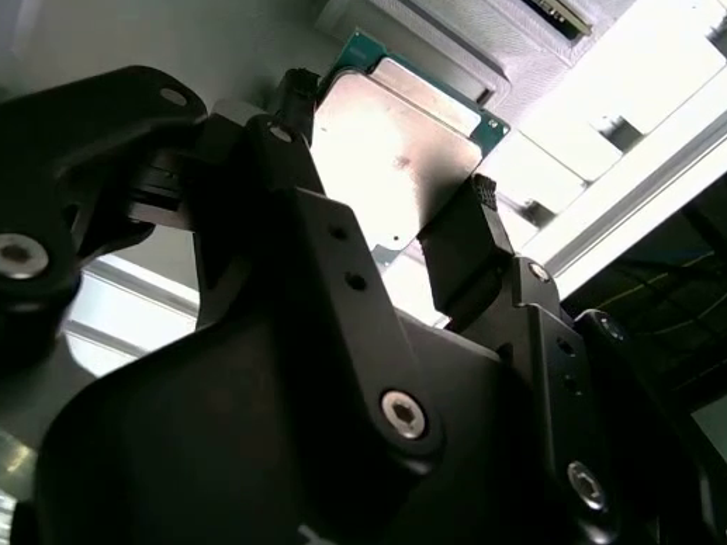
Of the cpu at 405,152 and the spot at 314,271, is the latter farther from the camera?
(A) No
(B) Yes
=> A
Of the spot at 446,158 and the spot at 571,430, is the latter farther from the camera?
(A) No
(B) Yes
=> A
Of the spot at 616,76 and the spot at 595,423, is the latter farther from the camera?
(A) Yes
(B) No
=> B
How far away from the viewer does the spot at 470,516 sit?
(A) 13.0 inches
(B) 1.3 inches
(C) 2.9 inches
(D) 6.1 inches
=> C
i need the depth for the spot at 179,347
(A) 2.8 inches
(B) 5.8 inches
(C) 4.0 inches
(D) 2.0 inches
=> A
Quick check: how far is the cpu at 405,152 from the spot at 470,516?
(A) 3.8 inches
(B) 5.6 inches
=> A
